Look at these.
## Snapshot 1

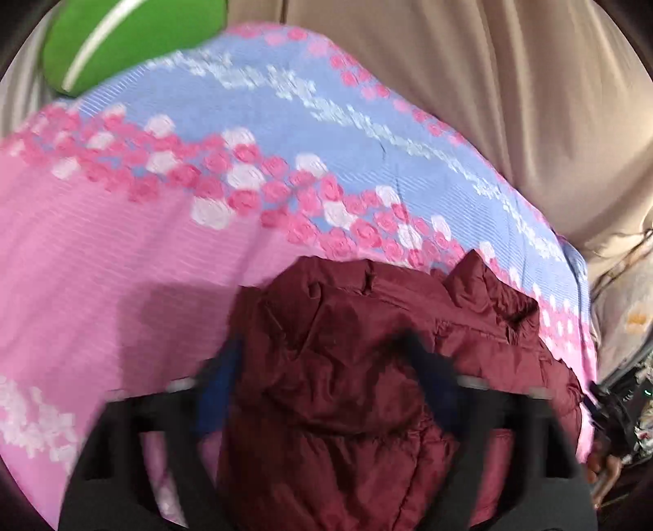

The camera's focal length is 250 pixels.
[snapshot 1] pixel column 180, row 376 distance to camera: 12.3 centimetres
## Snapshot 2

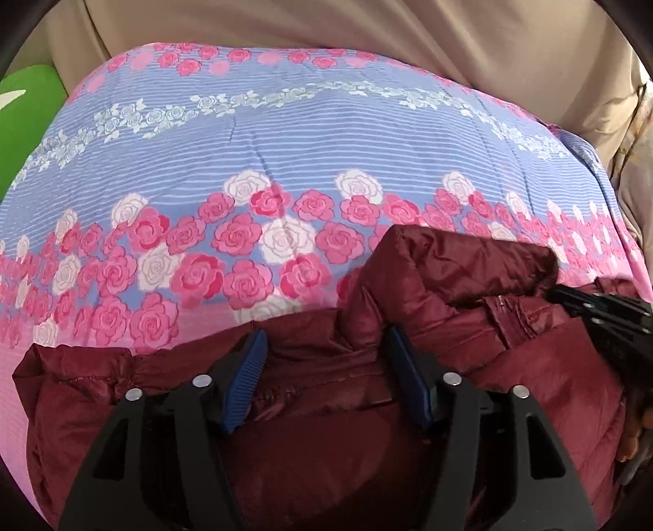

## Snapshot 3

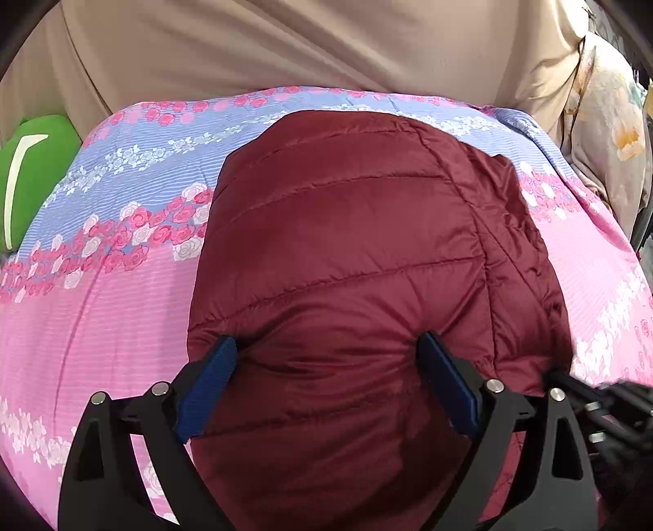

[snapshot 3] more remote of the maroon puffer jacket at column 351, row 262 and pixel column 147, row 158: pixel column 147, row 158
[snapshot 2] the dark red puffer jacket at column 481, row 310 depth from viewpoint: 10.7 centimetres
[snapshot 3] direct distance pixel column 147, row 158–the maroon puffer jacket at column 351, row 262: 44.1 centimetres
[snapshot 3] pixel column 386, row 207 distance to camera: 12.5 centimetres
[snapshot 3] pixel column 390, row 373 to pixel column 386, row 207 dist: 8.2 centimetres
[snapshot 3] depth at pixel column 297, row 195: 13.3 centimetres
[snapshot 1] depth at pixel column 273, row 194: 22.3 centimetres
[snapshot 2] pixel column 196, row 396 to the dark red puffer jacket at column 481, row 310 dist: 12.8 centimetres
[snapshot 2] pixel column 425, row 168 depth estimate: 21.1 centimetres
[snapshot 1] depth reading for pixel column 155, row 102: 21.3 centimetres
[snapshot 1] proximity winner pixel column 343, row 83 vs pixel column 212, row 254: pixel column 212, row 254
